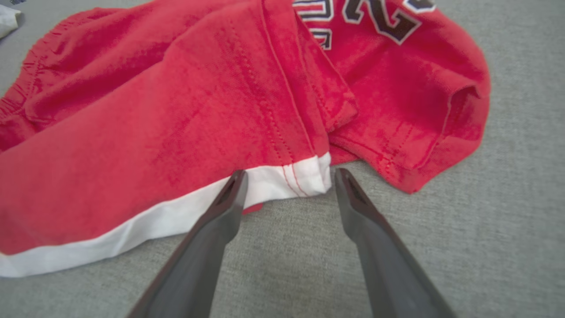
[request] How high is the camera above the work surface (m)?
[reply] 0.112
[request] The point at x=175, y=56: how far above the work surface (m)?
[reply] 0.050
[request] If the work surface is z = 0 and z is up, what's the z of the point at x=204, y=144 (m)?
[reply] 0.029
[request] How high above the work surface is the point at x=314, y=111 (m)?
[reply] 0.036
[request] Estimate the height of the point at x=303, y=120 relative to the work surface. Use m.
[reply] 0.034
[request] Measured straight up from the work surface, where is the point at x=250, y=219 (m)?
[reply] 0.000
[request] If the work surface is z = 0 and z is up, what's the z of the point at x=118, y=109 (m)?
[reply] 0.038
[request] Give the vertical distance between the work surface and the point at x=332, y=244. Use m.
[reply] 0.000
